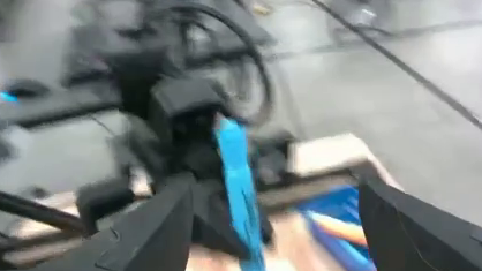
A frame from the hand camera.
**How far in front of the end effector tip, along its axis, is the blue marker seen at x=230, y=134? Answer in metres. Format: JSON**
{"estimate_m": 0.136}

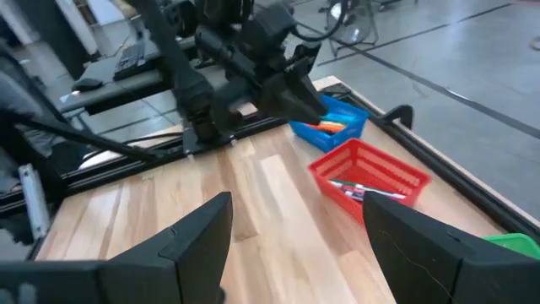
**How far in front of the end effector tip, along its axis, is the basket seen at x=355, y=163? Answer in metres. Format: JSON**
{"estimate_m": 0.375}

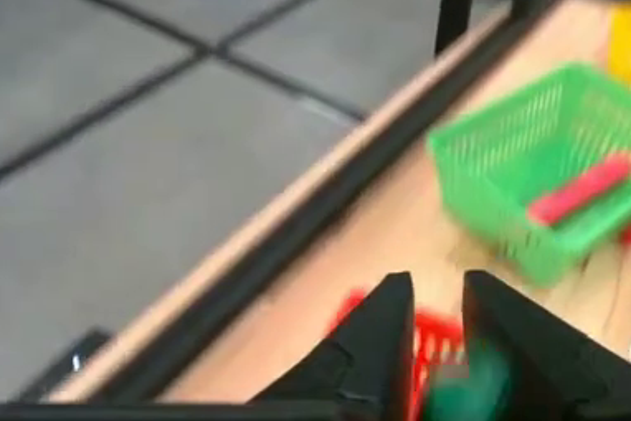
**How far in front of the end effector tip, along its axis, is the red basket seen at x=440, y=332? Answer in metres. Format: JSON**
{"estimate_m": 0.108}

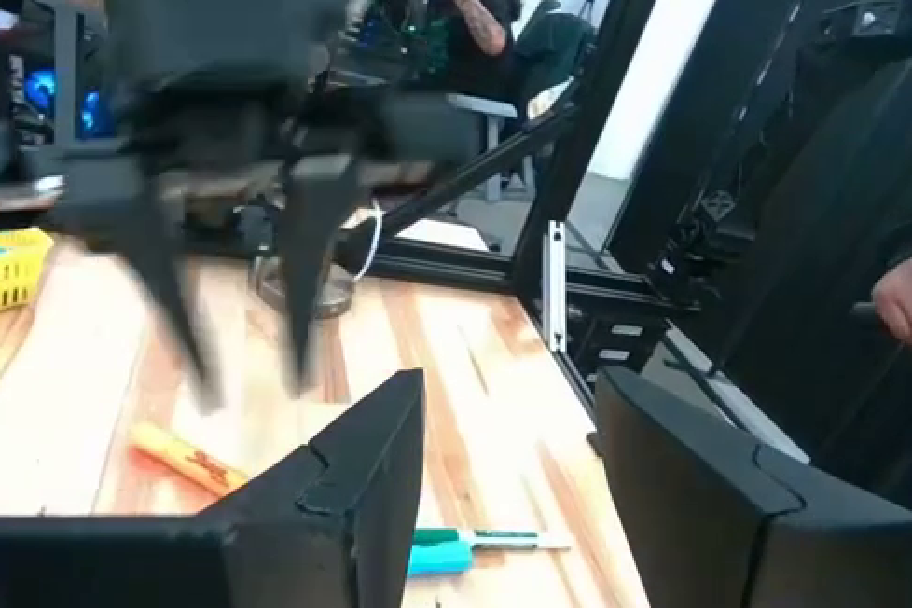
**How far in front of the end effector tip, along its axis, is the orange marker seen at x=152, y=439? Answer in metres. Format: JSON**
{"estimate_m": 0.241}

